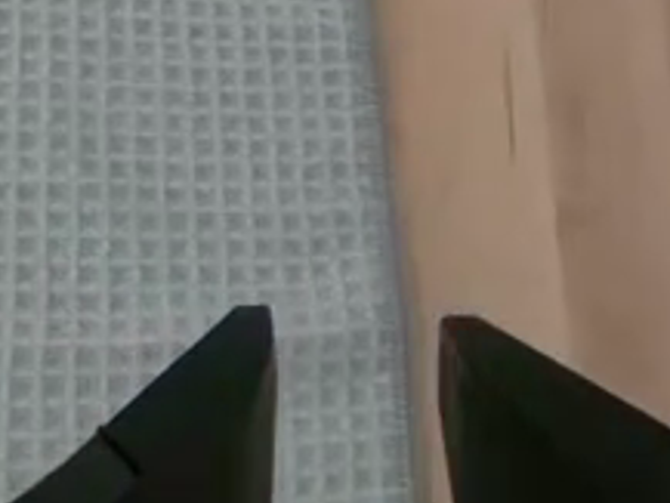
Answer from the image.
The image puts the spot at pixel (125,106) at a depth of 9.8 inches.
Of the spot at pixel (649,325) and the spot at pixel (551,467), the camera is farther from the spot at pixel (649,325).
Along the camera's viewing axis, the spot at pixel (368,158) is 10.6 inches out.
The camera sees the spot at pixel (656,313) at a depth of 11.1 inches.
